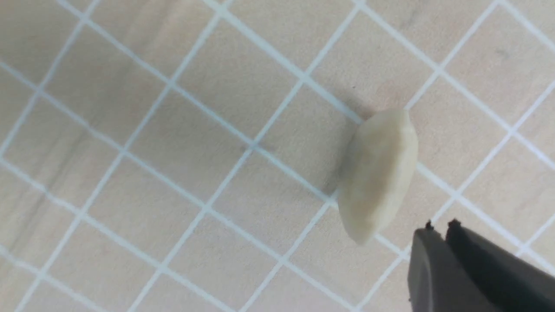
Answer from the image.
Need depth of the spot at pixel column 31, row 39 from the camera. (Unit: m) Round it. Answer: 0.18
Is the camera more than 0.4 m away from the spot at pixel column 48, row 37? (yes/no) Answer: No
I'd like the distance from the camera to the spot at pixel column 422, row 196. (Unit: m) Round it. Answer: 0.20
